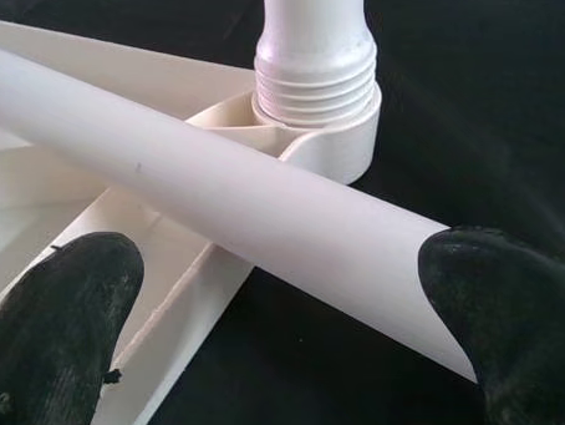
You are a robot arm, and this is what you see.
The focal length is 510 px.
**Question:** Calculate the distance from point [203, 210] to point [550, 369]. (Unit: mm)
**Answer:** 120 millimeters

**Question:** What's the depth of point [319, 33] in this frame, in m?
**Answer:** 0.200 meters

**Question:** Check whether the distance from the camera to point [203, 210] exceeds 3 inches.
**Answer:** yes

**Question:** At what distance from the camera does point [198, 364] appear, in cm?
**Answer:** 19.1 centimeters

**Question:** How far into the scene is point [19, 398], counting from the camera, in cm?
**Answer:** 5.8 centimeters

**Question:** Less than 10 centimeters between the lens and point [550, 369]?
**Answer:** yes

